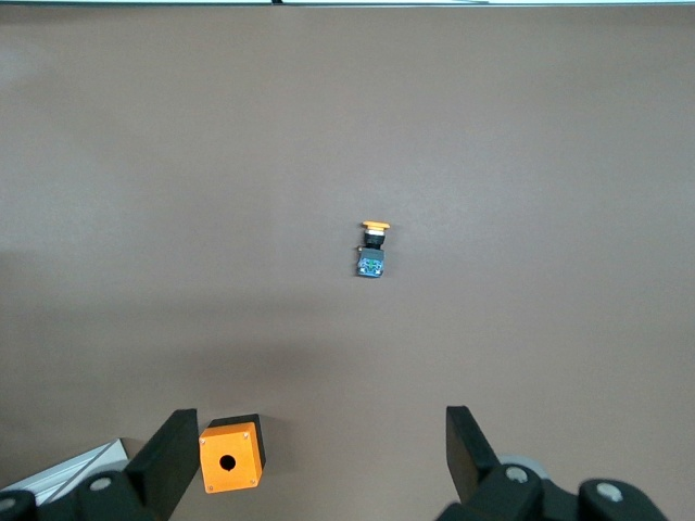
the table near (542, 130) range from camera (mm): 613
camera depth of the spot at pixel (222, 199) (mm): 614
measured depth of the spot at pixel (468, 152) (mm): 614
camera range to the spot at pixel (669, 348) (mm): 633
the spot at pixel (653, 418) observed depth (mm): 639
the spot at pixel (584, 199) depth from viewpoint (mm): 619
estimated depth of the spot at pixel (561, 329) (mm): 630
